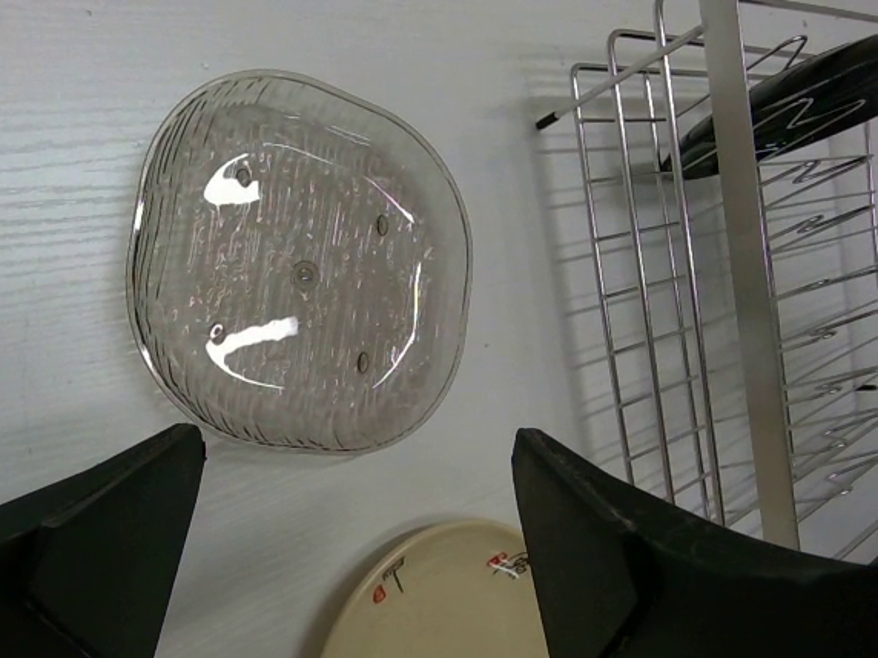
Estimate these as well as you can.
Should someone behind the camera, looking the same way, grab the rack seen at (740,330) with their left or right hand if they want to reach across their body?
left

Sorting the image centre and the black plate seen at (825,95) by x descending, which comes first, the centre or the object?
the object

